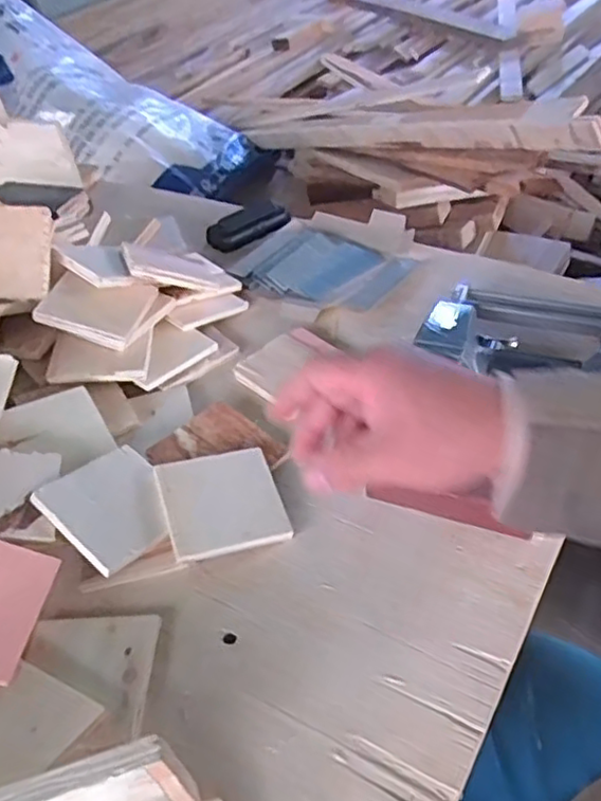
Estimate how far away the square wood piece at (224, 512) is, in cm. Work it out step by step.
Edges: (165, 520), (280, 494)
Actual span: about 9.7 cm
Span in the image = sqrt((280 - 165)^2 + (520 - 494)^2) = 118 px
Focal length: about 690 px
Distance = focal length * actual span / span in the image = 690 * 9.7 / 118 = 56.7 cm
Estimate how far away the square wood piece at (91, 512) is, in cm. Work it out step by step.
Edges: (55, 529), (153, 467)
Actual span: about 9.3 cm
Span in the image = sqrt((153 - 55)^2 + (529 - 467)^2) = 116 px
Distance = focal length * actual span / span in the image = 690 * 9.3 / 116 = 55.3 cm
